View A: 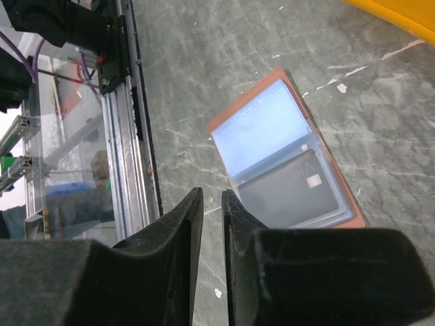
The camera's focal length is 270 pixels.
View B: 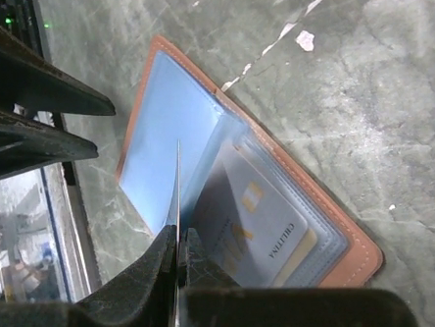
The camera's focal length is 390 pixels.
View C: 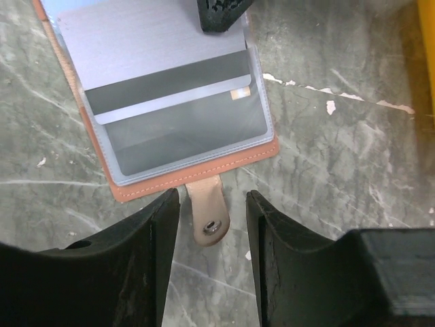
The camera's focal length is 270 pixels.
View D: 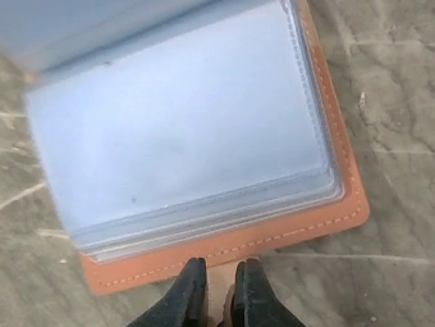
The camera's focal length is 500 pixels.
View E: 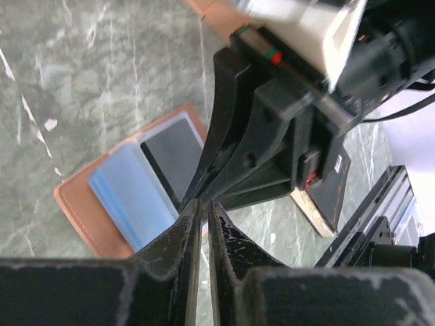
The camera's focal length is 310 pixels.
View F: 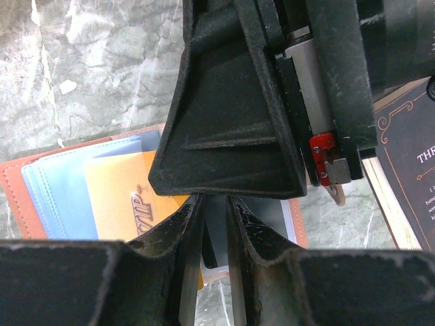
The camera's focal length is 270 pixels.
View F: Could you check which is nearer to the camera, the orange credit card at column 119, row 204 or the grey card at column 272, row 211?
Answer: The orange credit card.
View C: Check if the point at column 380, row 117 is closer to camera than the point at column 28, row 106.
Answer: No.
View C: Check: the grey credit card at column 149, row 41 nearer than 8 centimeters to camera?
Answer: No.
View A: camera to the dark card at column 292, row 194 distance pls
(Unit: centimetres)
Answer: 23.2 centimeters.
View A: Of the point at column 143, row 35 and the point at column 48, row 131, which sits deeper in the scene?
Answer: The point at column 48, row 131.
